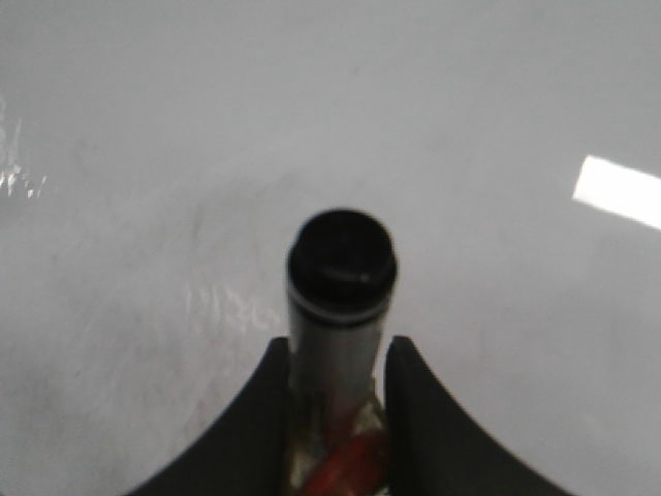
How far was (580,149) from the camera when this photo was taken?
178mm

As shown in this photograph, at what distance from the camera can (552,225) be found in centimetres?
17.3

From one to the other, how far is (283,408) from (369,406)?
14 millimetres

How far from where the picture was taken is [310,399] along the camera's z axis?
0.09m

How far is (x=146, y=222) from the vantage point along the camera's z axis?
233mm

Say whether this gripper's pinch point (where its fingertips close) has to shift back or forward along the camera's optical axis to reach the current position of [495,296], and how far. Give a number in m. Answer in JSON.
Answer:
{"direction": "forward", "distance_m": 0.054}

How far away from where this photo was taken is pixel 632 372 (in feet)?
0.49

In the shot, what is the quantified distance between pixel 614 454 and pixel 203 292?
0.505ft

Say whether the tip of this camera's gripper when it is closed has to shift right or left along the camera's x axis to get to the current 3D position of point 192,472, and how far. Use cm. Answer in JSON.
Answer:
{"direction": "left", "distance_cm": 2.0}

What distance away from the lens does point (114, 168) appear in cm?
25.1

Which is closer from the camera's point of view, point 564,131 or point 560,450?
point 560,450

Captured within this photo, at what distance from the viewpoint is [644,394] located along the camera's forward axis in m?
0.15

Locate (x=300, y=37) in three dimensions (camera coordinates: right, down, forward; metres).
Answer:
(-0.016, -0.094, 0.238)

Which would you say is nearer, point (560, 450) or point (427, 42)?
point (560, 450)

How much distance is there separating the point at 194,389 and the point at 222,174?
93 mm

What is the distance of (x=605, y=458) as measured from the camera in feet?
0.48

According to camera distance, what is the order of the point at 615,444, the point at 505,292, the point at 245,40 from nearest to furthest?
the point at 615,444
the point at 505,292
the point at 245,40

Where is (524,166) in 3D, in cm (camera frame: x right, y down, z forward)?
(6.8, -2.5, 18.2)

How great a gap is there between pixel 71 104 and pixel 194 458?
0.855 ft

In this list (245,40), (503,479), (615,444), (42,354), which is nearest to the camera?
(503,479)

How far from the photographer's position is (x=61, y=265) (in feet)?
0.79

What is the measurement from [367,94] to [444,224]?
6.9 centimetres

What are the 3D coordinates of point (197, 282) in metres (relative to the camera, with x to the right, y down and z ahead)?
(-0.058, 0.019, 0.213)

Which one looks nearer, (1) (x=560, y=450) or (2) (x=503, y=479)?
(2) (x=503, y=479)

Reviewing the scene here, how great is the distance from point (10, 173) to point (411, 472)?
11.31 inches

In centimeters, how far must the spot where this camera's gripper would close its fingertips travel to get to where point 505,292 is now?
7.9

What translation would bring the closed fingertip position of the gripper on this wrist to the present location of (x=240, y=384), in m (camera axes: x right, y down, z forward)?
(-0.036, 0.024, 0.074)
